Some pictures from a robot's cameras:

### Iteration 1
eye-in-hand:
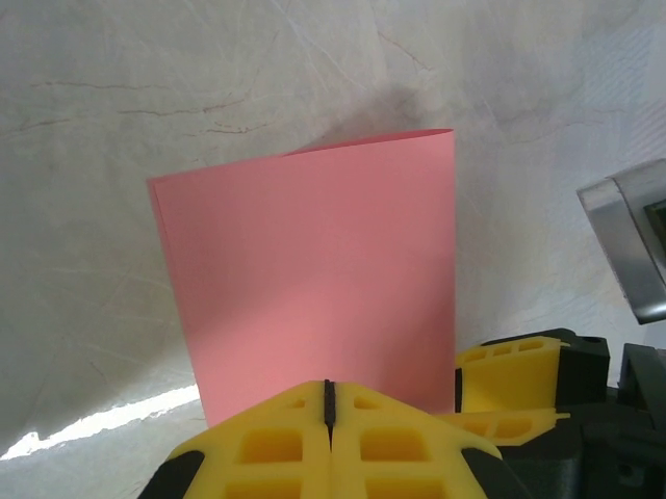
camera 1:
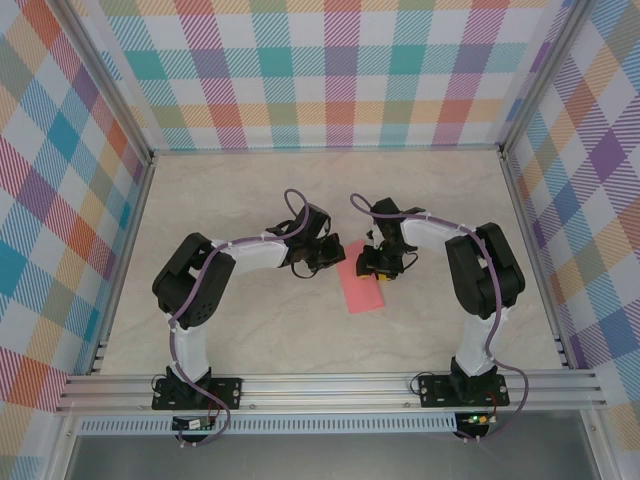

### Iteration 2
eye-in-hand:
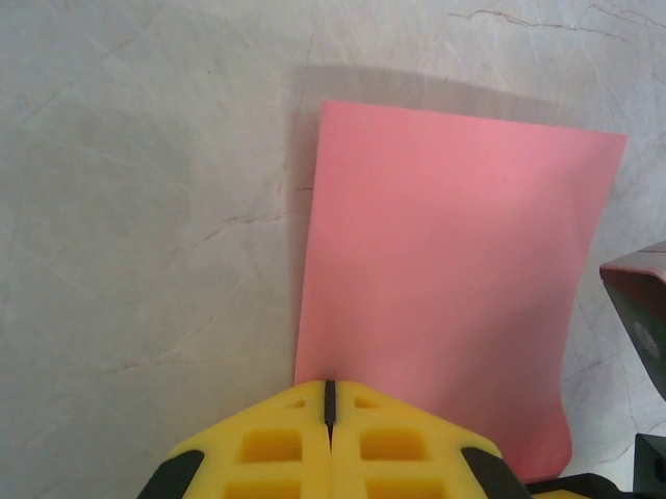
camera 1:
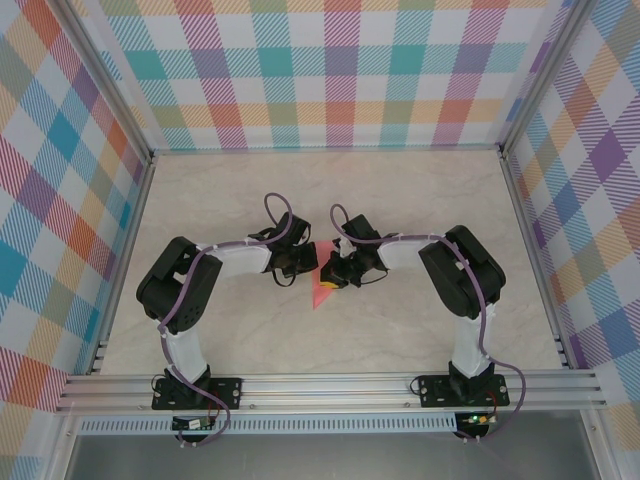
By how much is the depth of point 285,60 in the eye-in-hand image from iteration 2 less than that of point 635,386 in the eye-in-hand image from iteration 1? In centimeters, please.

4.4

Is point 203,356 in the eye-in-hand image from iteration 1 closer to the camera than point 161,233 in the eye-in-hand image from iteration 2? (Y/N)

N.

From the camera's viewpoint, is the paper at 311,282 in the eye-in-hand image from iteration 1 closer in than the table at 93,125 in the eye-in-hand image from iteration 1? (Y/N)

N.

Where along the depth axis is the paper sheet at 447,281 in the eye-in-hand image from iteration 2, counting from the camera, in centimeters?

10.4

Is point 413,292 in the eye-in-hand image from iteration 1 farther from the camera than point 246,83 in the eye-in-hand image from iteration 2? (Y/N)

Y.

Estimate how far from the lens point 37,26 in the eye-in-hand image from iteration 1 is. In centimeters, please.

7.2

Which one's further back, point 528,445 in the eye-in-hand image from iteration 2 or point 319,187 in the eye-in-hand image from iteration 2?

point 528,445 in the eye-in-hand image from iteration 2

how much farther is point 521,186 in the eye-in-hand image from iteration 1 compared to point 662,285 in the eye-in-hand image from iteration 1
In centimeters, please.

9.6

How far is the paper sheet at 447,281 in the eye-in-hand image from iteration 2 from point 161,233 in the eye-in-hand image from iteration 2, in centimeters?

6.9

